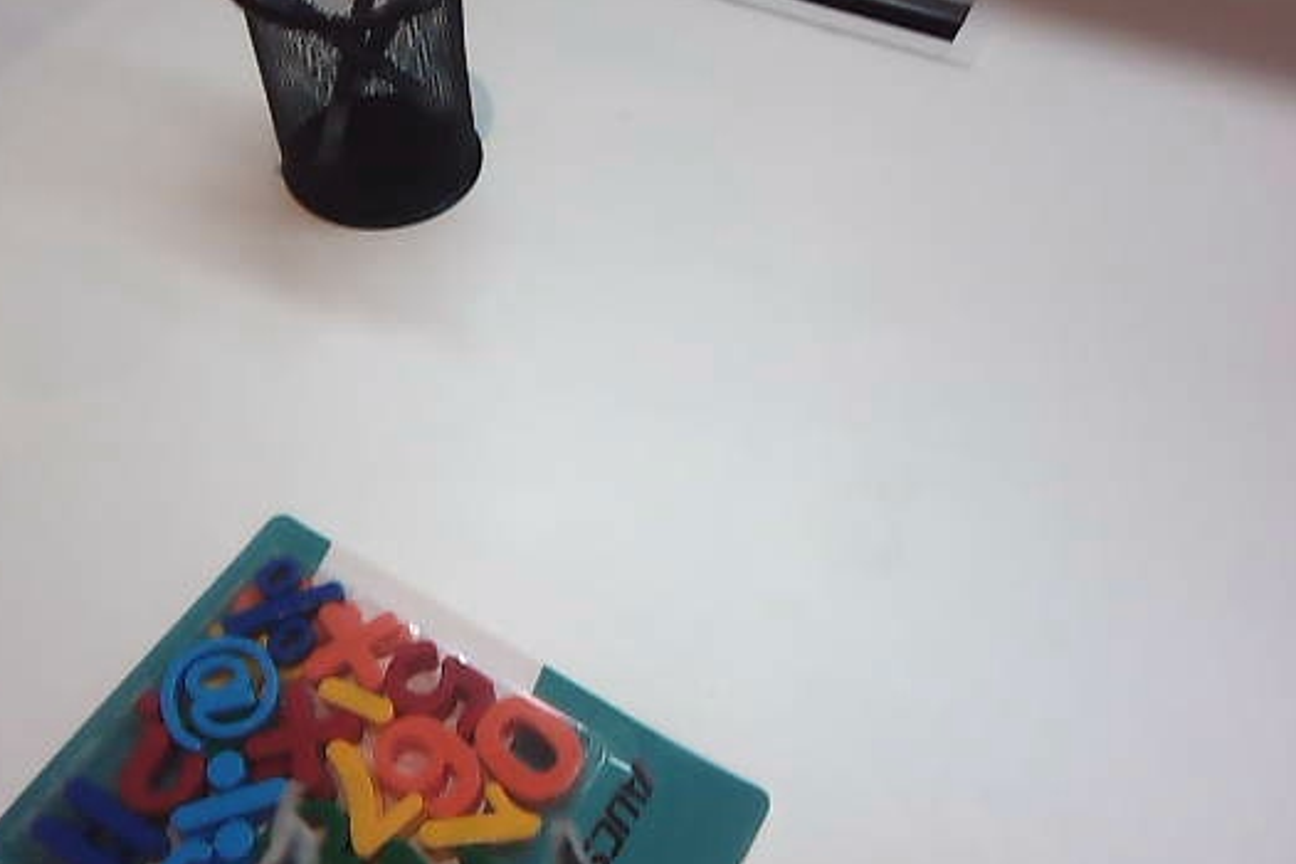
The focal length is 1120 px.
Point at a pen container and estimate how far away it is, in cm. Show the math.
Pixel: (364, 87)
Edges: (258, 60), (465, 52)
Apparent size = √((465 − 258)² + (60 − 52)²) = 207 px
Physical size ≈ 7.6 cm
Distance = focal length × physical size ÷ apparent size = 1120 × 7.6 ÷ 207 = 41.1 cm
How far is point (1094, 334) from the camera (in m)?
0.408
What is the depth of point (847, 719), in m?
0.323
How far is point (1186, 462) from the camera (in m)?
0.374
